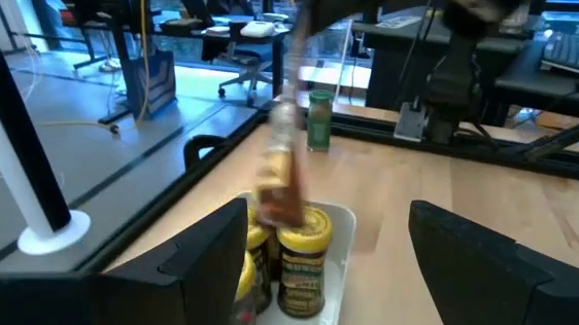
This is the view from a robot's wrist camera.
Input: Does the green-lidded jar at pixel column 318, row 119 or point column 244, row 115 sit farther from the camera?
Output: point column 244, row 115
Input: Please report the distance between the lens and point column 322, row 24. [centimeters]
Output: 18.4 cm
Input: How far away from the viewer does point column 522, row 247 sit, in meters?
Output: 0.072 m
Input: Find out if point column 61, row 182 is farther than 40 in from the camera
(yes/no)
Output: yes
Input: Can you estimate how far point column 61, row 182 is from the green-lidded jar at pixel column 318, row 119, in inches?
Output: 82.3 in
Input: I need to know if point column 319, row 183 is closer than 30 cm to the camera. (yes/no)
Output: no
